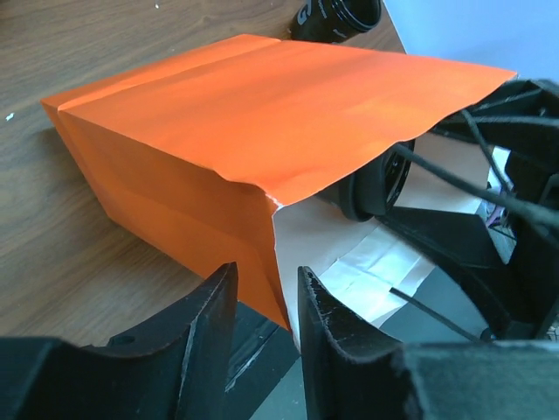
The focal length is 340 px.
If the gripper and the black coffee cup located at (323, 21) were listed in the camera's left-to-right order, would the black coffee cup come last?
yes
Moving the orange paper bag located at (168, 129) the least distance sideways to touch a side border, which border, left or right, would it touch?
left
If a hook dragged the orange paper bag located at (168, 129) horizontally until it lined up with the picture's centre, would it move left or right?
right
